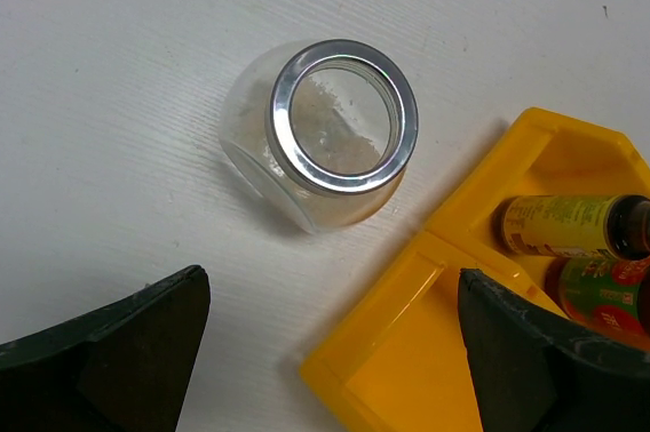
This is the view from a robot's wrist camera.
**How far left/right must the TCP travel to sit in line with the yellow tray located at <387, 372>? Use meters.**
0.03 meters right

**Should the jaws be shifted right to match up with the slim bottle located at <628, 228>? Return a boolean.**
True

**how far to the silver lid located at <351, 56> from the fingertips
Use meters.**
About 0.10 meters

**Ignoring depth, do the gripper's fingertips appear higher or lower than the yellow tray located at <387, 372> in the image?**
Higher

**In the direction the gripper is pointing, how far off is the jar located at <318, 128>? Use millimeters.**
About 76 millimeters

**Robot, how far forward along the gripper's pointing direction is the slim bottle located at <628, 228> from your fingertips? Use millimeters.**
About 66 millimeters

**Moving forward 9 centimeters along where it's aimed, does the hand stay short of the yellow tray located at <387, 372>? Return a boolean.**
False

